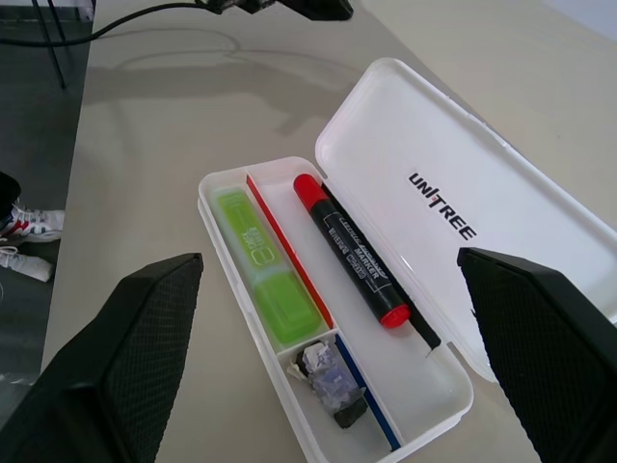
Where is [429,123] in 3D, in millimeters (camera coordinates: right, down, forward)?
(76, -64, 227)

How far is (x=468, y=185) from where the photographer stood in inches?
8.30

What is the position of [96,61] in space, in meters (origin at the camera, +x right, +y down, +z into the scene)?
(-0.212, -0.175, 0.387)

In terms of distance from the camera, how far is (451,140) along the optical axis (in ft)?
0.714

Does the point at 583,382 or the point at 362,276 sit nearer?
the point at 583,382

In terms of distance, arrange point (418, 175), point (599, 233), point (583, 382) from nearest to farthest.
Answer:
point (583, 382)
point (599, 233)
point (418, 175)

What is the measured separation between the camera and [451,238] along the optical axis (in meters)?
0.219

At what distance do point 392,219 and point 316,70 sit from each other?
0.852 feet

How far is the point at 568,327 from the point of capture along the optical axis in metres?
0.061

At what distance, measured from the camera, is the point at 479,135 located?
0.206 meters

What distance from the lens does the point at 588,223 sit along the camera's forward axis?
17.1 centimetres

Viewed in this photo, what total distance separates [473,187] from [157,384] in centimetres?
19.1

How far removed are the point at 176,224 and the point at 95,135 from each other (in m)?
0.127

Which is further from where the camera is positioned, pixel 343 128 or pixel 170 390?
pixel 343 128

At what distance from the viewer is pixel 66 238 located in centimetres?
24.6

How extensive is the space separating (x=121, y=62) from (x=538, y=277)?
0.437m

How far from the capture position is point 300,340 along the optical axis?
20.1 centimetres

